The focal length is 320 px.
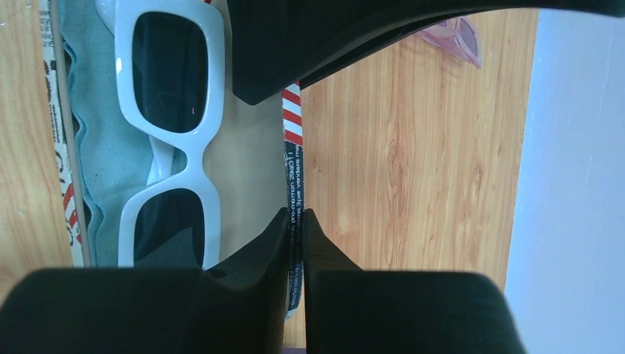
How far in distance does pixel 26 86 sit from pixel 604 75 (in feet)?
2.093

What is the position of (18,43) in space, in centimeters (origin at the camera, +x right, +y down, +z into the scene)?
(-12.6, -5.7, 13.7)

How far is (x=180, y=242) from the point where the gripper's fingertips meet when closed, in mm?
60

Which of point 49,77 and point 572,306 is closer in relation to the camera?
point 49,77

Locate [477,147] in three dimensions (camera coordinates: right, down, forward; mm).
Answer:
(225, -36, 421)

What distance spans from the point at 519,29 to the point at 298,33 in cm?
49.0

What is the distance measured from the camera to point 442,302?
0.103ft

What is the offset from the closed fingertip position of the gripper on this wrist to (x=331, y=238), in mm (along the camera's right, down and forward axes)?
(25, 35, 125)

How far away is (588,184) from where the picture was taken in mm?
474

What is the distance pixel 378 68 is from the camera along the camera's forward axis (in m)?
0.280

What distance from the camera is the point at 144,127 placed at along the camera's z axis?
0.444 ft

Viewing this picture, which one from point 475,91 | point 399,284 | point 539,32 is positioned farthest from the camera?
point 539,32

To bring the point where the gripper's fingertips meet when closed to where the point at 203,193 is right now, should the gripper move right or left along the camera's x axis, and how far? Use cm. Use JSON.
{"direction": "left", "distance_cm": 4.7}

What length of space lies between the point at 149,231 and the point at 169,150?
0.038 meters

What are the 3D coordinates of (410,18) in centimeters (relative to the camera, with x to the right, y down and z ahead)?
(2.4, -3.6, 7.4)

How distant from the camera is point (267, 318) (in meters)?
0.061

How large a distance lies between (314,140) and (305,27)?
5.93 inches

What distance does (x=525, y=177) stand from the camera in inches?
21.05

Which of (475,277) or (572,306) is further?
(572,306)

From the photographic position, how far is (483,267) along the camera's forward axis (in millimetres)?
493

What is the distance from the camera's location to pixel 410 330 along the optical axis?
0.030m

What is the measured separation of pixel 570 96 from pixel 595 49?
0.068 m

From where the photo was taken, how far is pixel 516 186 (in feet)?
1.737

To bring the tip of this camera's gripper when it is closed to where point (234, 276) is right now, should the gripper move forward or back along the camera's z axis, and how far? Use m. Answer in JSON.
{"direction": "back", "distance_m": 0.076}

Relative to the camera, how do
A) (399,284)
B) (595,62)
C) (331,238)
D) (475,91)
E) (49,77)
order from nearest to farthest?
(399,284), (49,77), (331,238), (475,91), (595,62)

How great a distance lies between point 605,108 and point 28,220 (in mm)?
646

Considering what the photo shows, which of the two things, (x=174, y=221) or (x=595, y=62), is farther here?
(x=595, y=62)
